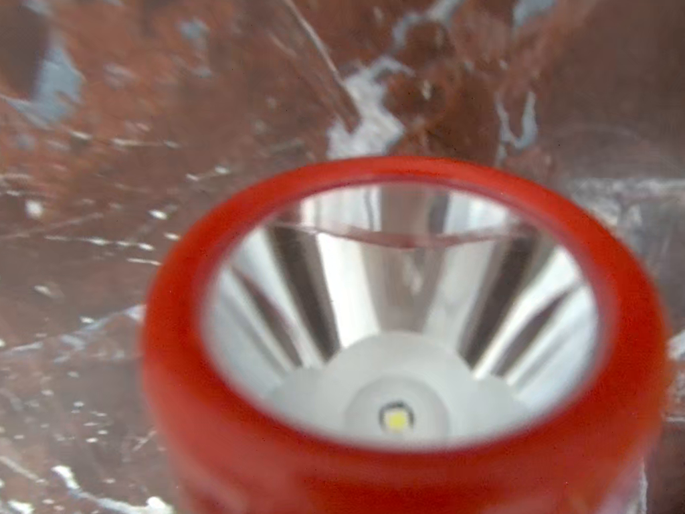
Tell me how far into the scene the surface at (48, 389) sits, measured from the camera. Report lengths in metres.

roughly 0.140 metres

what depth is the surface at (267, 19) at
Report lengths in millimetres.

roughly 83 millimetres

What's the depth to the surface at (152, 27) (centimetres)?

roughly 8.8 centimetres

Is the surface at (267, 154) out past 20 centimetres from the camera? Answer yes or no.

no

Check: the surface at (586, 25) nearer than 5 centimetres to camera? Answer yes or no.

no

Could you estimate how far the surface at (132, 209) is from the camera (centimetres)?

roughly 10.7 centimetres

